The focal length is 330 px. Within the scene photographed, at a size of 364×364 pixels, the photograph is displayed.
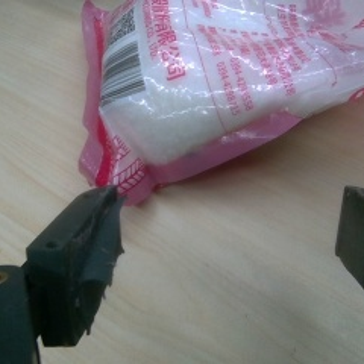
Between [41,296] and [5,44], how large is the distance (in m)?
0.225

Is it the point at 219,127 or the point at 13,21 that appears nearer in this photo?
the point at 219,127

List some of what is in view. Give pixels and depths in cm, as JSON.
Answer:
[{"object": "bag", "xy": [241, 69], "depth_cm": 12.2}]

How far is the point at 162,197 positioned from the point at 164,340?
0.061m

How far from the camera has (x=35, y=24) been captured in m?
0.242

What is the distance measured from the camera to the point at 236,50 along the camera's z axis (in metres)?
0.126

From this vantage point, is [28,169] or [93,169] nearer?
[93,169]

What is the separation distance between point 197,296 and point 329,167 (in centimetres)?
8.7

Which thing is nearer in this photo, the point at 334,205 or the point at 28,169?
the point at 334,205

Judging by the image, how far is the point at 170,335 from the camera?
0.123 m

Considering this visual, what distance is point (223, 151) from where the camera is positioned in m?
0.133

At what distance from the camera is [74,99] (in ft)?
0.643

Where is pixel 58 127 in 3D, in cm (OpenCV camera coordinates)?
(-6.8, -3.0, 18.5)

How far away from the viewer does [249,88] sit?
12.0 centimetres

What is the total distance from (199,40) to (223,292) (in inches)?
3.96

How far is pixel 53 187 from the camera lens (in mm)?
164

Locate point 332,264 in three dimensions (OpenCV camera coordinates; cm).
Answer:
(6.1, 3.4, 13.0)

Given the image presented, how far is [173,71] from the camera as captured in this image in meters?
0.127
